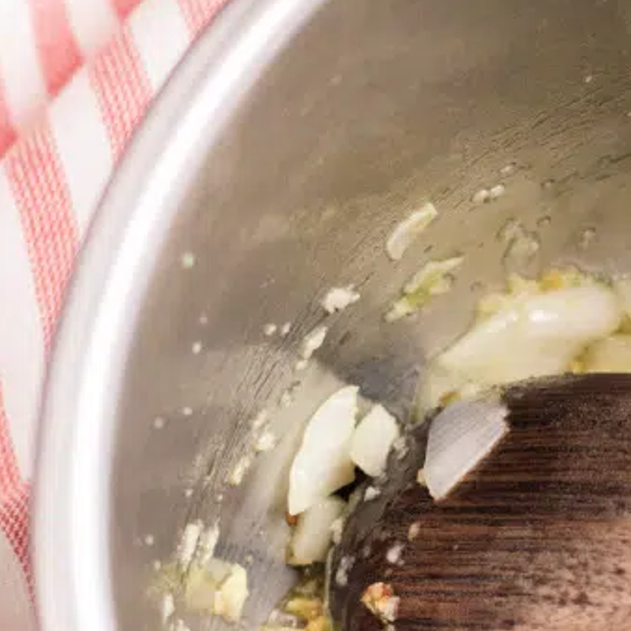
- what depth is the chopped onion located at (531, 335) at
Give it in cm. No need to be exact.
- Roughly 54cm.
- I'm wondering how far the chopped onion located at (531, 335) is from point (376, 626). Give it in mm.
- Roughly 68mm.
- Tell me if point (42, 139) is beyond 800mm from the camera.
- Nope.
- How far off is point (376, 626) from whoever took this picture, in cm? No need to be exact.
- Roughly 50cm.
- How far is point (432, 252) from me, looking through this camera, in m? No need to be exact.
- Roughly 0.52m.
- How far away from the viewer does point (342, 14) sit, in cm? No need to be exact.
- Roughly 46cm.
